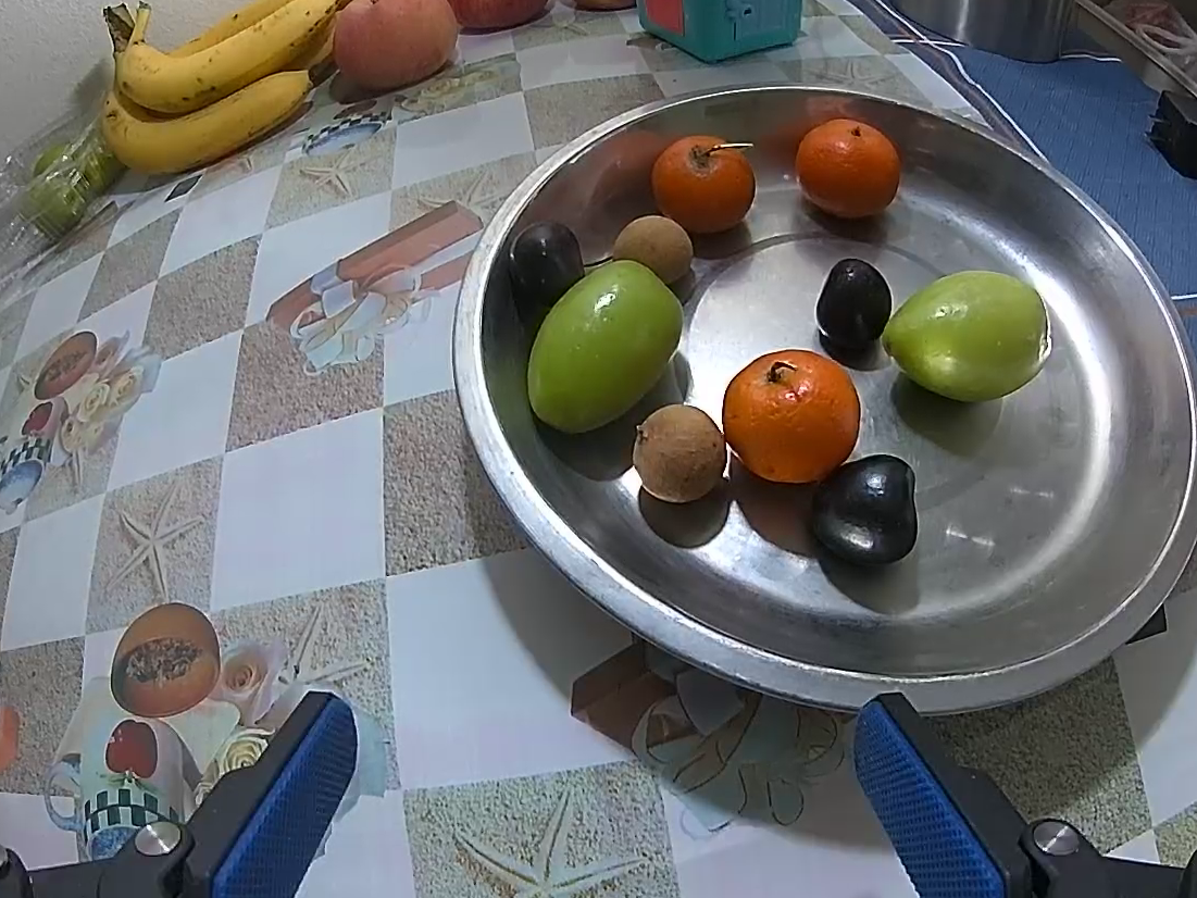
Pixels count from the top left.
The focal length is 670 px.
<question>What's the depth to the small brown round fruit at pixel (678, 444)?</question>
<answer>16.8 centimeters.</answer>
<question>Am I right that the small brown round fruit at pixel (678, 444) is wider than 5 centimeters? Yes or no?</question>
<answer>No.</answer>
